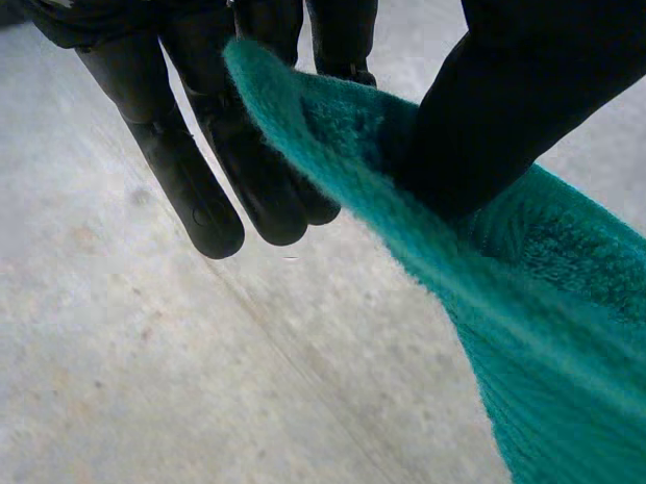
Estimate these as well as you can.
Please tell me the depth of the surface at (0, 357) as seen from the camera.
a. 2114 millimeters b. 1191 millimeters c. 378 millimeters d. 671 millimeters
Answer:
d. 671 millimeters
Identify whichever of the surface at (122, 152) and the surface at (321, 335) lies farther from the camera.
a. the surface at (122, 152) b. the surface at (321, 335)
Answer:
a. the surface at (122, 152)
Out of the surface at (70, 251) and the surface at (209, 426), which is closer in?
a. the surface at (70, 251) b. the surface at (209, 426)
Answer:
b. the surface at (209, 426)
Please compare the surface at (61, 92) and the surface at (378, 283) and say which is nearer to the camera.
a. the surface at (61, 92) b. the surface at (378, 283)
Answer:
b. the surface at (378, 283)
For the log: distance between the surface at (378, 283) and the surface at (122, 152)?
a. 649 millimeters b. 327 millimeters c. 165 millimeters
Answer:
a. 649 millimeters
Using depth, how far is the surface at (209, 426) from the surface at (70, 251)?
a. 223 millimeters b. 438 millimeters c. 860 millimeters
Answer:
b. 438 millimeters
